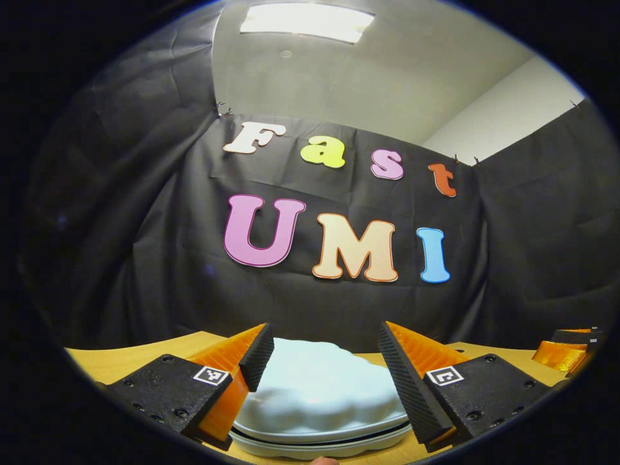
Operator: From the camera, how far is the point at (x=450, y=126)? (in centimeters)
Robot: 180.2 cm
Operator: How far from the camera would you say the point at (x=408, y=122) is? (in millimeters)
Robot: 1996 mm
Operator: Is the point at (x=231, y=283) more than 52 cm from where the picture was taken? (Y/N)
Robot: Y
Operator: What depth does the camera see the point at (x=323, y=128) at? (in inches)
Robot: 41.6 in
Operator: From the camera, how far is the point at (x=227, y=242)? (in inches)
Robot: 30.9 in
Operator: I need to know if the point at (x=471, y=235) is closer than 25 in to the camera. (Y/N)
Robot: N
